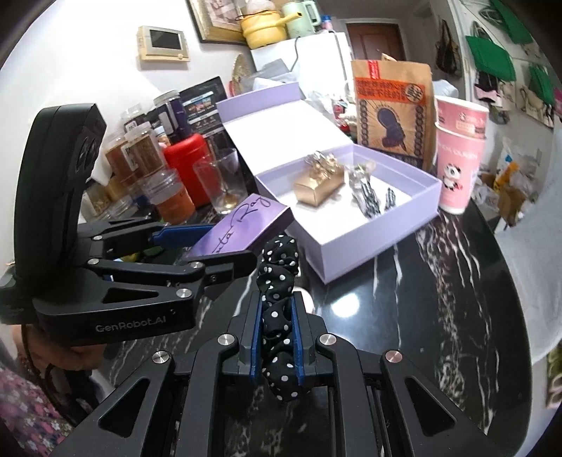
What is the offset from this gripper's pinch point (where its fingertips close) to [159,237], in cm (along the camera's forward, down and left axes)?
(2.3, -3.9, 9.3)

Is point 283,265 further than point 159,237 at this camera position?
No

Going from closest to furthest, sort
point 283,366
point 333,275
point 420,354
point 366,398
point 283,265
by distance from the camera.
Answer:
point 366,398, point 283,366, point 283,265, point 420,354, point 333,275

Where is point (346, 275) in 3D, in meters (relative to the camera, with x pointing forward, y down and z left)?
(0.241, 0.042, -0.082)

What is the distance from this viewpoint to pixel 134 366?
0.200 m

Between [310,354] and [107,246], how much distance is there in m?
0.149

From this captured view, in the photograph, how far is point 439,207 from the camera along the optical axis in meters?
0.281

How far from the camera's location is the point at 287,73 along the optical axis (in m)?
0.570

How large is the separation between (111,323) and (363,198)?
1.060ft

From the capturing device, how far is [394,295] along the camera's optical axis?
20.4 cm

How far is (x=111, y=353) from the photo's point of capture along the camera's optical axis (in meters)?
0.217

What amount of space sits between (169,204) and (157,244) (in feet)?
0.848

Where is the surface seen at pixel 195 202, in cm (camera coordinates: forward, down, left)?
(45.0, -8.3, 18.1)

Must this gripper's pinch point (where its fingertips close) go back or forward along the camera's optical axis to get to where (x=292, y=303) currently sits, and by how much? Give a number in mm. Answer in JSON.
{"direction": "back", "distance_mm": 26}

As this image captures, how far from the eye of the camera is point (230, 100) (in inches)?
16.99

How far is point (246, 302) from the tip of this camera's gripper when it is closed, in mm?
131

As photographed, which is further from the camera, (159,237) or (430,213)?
(430,213)

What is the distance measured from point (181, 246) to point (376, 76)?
0.407 m

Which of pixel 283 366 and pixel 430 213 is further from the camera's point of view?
pixel 430 213

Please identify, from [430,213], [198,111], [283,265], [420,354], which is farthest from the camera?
[198,111]

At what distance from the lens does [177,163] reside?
0.391 metres

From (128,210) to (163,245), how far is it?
31.1 cm

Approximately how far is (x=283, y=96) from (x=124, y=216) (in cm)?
47.3

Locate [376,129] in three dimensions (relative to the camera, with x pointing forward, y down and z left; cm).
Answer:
(34.8, -21.3, -19.3)

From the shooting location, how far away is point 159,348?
218 mm

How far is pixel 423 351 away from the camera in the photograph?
149 mm

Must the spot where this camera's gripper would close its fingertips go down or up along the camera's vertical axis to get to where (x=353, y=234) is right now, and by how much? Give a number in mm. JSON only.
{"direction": "up", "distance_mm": 42}
